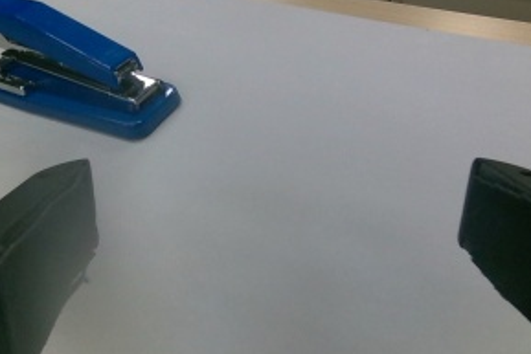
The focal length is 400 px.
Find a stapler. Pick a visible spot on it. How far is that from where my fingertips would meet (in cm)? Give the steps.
Where the fingertips would meet: pixel (273, 171), depth ≈ 11.2 cm
Stapler: pixel (65, 74), depth ≈ 24.1 cm
Ahead = object depth - fingertip depth = 24.1 - 11.2 = 12.9 cm
Right of the fingertips ≈ -11.6 cm
Down from the fingertips ≈ -5.1 cm
Total distance = √(ahead² + right² + down²) = √(12.9² + (-11.6)² + (-5.1)²) = 18.1 cm
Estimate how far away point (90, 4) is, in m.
0.384
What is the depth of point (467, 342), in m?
0.140
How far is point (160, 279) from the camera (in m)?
0.163
